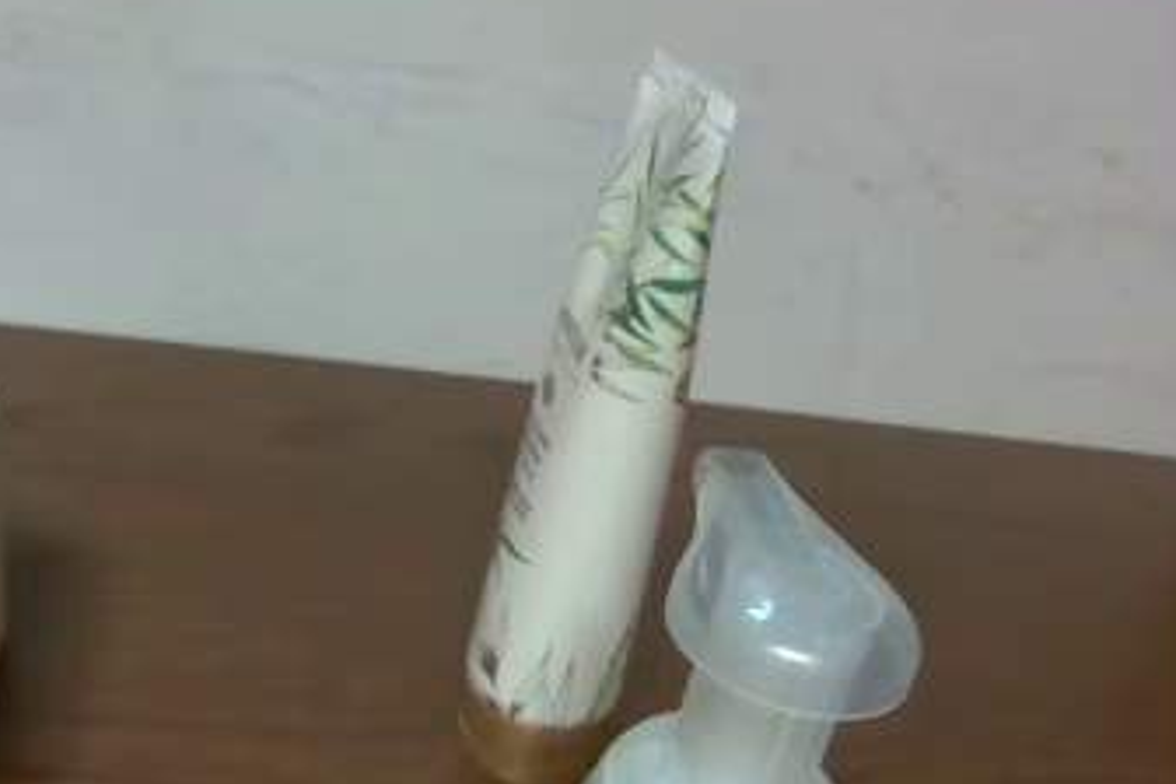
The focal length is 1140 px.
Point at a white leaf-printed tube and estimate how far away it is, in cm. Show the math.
Location: (582, 512)
Edges: (517, 780), (689, 73)
Span in the image = sqrt((689 - 517)^2 + (780 - 73)^2) = 728 px
Actual span ≈ 20.6 cm
Depth = focal length * actual span / span in the image = 1140 * 20.6 / 728 = 32.3 cm
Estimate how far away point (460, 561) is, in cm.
46.0
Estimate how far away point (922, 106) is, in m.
0.56
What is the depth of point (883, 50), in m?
0.55
